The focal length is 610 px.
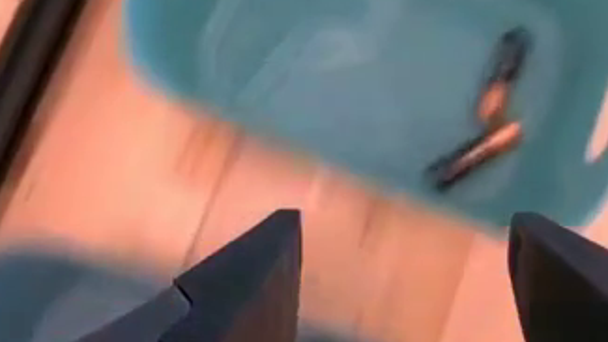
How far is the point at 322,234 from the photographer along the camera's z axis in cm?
30.0

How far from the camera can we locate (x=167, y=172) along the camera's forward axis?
30.0cm

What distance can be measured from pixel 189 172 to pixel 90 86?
6.4 cm

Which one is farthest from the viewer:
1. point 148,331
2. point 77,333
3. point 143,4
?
point 77,333

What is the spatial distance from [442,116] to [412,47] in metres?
0.039

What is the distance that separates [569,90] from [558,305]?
0.228 metres

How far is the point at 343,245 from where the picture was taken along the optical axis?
30.0 cm

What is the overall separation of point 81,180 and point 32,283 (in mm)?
60

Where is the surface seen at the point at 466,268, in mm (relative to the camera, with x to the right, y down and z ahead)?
(82, 48, 301)

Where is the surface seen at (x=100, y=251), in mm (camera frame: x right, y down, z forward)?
(-95, 37, 296)

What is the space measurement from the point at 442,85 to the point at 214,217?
0.432ft

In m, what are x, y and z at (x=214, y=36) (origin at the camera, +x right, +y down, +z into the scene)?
(-0.044, -0.067, 0.301)

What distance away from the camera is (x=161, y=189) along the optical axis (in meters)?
0.299

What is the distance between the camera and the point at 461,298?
29.9 cm

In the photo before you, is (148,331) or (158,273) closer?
(148,331)

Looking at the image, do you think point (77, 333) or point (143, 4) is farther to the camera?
point (77, 333)

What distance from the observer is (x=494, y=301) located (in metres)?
0.300

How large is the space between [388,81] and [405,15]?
36 mm

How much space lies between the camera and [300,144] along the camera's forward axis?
30.0cm

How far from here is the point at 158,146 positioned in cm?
30.0

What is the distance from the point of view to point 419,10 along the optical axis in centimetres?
30.6

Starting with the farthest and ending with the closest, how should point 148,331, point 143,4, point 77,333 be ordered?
1. point 77,333
2. point 143,4
3. point 148,331

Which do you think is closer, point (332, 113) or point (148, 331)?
point (148, 331)
